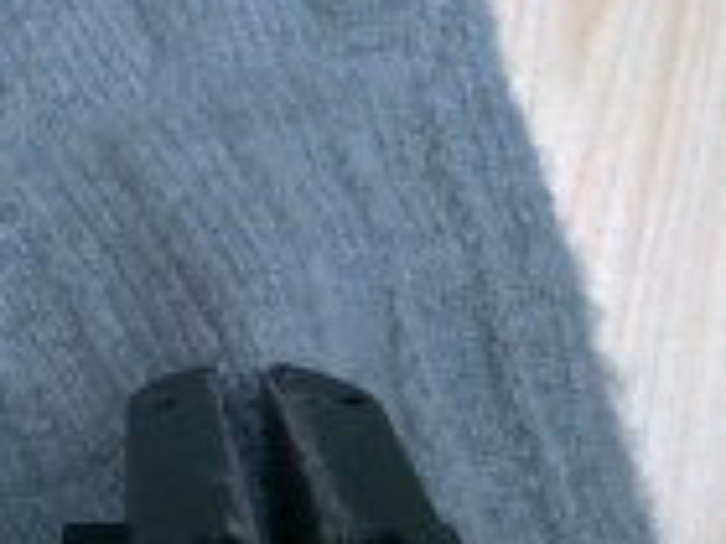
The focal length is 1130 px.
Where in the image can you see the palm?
[163, 235]

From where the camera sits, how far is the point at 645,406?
0.604 feet

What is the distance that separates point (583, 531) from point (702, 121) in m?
0.098

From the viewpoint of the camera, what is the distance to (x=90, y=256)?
12.4 centimetres

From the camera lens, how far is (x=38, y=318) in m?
0.118

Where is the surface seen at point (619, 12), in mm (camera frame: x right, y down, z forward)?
(43, -44, 214)

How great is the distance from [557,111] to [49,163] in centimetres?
9.9

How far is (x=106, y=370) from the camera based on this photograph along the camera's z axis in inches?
4.63

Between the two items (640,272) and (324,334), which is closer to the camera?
(324,334)

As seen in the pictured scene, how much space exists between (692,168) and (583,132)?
0.021 metres

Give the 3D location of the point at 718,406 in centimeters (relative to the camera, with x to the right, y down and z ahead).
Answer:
(5.5, 2.2, 19.0)

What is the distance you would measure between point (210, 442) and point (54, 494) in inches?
1.08

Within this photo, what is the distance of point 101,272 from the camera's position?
0.403 ft

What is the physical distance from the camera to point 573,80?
8.02 inches

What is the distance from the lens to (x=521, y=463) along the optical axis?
0.138 metres

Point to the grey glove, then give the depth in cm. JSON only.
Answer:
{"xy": [85, 215], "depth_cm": 12.6}

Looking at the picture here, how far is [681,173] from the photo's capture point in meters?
0.206
